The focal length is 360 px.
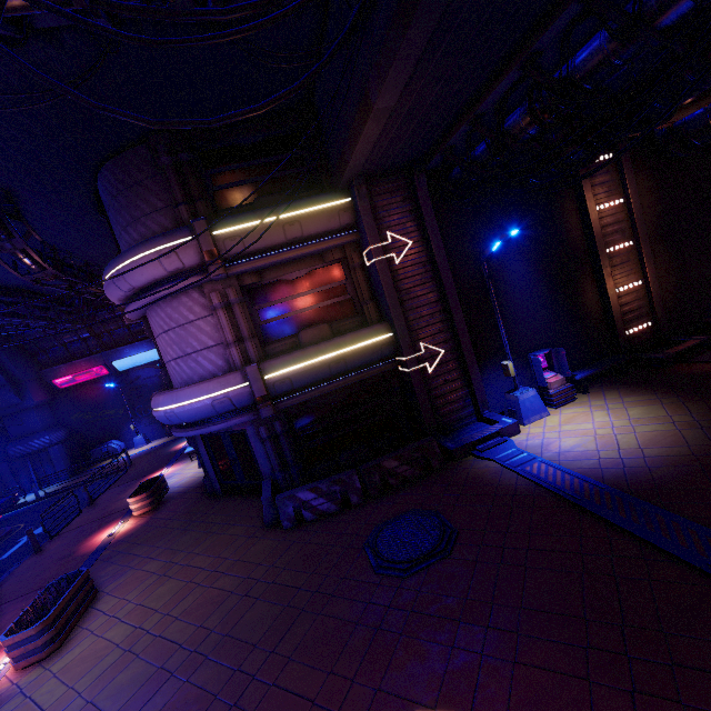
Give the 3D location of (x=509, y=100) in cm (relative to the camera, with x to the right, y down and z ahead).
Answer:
(390, -646, 901)

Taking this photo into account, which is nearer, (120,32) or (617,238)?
(120,32)

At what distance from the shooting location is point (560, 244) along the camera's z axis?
13734 millimetres

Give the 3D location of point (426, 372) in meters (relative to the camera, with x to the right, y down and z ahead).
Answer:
(2.46, 0.60, 12.40)

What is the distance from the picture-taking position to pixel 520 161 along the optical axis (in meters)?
10.6

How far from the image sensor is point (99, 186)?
12.4 metres

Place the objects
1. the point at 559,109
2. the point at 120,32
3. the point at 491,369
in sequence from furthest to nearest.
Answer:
the point at 491,369 > the point at 559,109 > the point at 120,32

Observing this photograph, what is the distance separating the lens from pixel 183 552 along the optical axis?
10.8 m

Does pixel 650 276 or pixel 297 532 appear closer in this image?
pixel 297 532

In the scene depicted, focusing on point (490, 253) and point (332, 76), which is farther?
point (490, 253)

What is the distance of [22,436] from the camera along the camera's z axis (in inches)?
1089

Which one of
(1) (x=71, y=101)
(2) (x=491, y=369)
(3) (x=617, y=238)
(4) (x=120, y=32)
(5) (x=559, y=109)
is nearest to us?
(4) (x=120, y=32)

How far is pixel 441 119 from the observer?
30.0 ft

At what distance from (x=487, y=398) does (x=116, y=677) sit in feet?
40.5

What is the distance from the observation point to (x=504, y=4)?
587 cm

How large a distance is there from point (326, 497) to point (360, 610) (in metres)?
3.91

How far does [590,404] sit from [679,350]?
442 centimetres

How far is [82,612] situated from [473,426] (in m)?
12.5

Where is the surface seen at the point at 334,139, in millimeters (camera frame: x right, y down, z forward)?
(-622, -6539, 10758)

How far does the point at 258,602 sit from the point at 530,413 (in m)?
9.63

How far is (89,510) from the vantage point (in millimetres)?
17984

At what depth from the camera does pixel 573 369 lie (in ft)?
46.2

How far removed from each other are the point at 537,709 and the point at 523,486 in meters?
4.90
